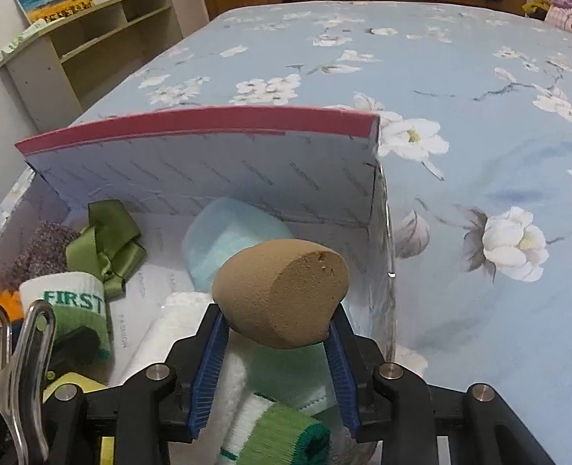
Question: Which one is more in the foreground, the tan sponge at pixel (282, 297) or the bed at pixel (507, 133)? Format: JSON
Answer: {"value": "tan sponge"}

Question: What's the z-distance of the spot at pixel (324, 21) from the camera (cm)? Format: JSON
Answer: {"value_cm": 62.7}

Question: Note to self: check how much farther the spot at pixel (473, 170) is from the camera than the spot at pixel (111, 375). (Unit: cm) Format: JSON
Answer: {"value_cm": 5.8}

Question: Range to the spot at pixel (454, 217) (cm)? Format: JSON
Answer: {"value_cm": 18.0}

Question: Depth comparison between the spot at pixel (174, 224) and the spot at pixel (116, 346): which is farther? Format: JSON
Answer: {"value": "spot at pixel (174, 224)"}

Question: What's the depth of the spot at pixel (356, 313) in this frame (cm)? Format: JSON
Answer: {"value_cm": 15.9}

